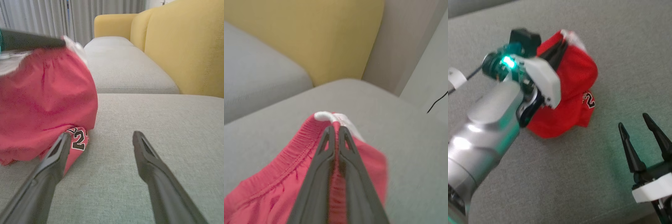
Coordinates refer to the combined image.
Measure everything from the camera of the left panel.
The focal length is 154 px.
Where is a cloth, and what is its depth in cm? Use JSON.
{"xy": [31, 115], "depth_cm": 19.2}
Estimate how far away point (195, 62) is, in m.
0.549
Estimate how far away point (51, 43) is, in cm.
19.6
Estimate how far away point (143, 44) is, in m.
1.492
